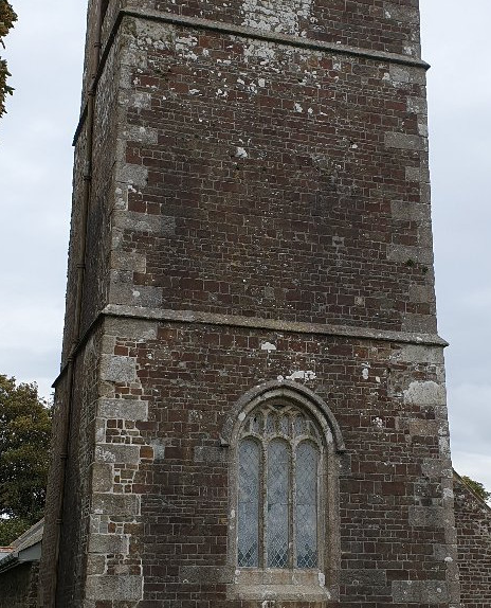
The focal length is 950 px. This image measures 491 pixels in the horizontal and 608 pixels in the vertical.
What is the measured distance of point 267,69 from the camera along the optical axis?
45.1 ft

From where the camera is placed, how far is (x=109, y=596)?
11.0m

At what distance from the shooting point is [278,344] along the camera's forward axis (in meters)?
12.5

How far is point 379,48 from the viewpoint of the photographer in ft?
47.2

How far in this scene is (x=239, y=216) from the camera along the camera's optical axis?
42.4 feet

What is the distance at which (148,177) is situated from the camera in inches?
498

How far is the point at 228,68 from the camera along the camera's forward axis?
44.4 ft

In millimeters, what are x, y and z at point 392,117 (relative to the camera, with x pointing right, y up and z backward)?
(2179, 2778, -14103)

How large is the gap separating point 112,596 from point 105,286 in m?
3.88

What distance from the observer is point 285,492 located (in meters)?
12.2

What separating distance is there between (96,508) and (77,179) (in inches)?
278

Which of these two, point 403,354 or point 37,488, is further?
point 37,488

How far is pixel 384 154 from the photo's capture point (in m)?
13.9

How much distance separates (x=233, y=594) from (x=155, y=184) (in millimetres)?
5308

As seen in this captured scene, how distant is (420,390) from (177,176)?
14.4 ft

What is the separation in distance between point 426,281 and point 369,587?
4291 mm

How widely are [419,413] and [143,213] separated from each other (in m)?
4.57

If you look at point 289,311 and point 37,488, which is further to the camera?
point 37,488

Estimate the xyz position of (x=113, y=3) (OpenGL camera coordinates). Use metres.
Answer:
(-2.05, 4.67, -14.88)

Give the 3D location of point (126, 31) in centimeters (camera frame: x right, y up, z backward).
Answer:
(-165, 377, -1324)

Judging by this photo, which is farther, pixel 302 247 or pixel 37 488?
pixel 37 488
